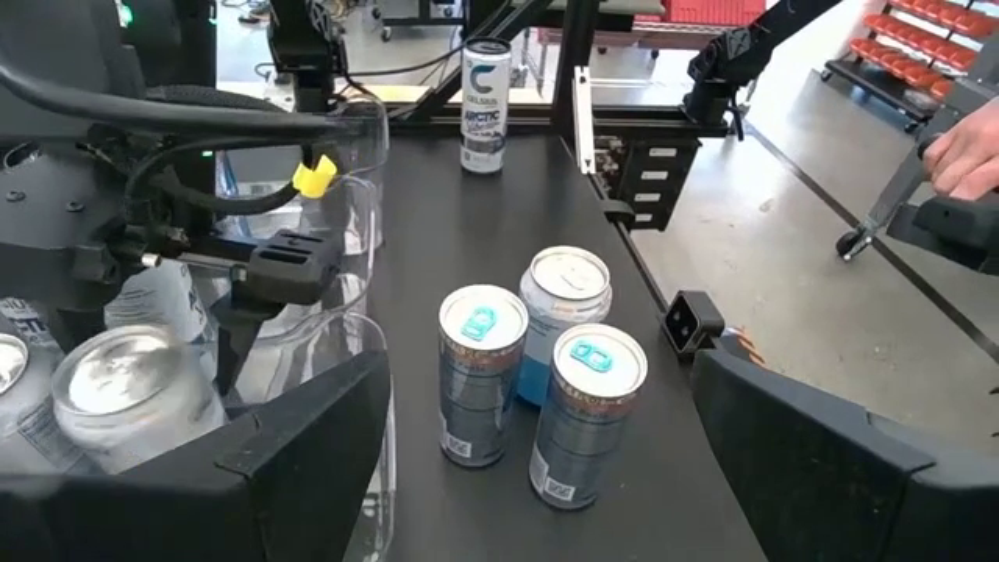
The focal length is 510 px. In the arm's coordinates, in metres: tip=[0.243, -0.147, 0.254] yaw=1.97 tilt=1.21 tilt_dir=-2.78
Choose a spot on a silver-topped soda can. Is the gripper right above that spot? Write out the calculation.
Silver-topped soda can: pixel (598, 364)
Where the gripper would land: below the image
Gap right in the image ≈ 0.053 m
Gap up in the image ≈ 0.108 m
Image right, in the arm's axes = (cos(yaw), sin(yaw)) = (cos(1.97), sin(1.97)) = (-0.389, 0.921)
Image up, in the arm's axes = (-sin(yaw), cos(yaw)) = (-0.921, -0.389)
Move = gap right × image right + gap up × image up = 0.053 × (-0.389, 0.921) + 0.108 × (-0.921, -0.389) = (-0.120, 0.007) m
Goal = tip + move = (0.243, -0.147) + (-0.120, 0.007) = (0.123, -0.140) m
Distance to move = √((-0.120)² + 0.007²) = 0.120 m
Lined up (within 0.02 m)? 0.120 ≥ 0.02, so no
